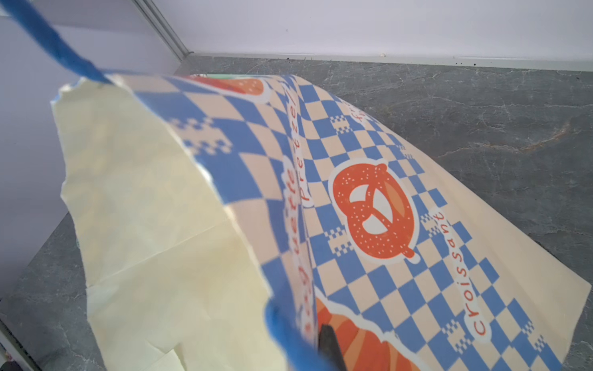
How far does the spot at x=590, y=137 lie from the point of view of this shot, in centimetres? Around 33.2 centimetres.
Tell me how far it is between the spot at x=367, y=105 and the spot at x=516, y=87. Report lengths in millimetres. Best guess: 233 millimetres.
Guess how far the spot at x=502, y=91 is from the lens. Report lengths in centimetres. I'd estimate 40.6 centimetres.
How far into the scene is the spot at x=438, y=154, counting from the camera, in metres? It's 0.397 metres away.
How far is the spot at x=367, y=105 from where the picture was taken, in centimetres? Roughly 48.9 centimetres.
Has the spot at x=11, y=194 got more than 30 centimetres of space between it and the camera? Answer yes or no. yes
